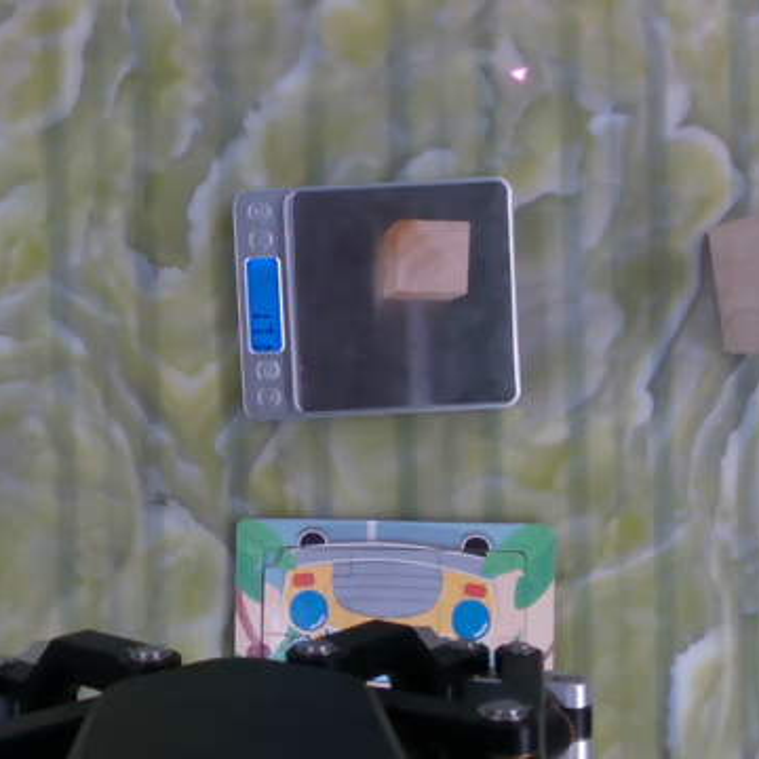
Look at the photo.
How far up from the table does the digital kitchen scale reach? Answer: I'd say 0.046 metres.
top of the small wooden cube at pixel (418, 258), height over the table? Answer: Its top is 0.046 metres up.
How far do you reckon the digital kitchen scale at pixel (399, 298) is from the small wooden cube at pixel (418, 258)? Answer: approx 0.034 metres
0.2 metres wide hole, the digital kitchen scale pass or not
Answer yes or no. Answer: yes
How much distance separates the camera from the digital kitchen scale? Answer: 0.433 metres, roughly.
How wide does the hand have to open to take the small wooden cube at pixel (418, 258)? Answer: I'd estimate 0.038 metres.
